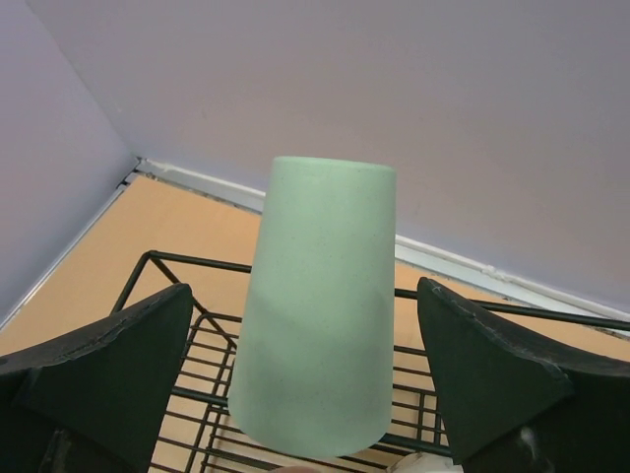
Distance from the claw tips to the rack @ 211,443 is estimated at 346 mm.
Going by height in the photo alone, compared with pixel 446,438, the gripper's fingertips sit higher.
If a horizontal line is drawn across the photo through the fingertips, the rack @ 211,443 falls below it.
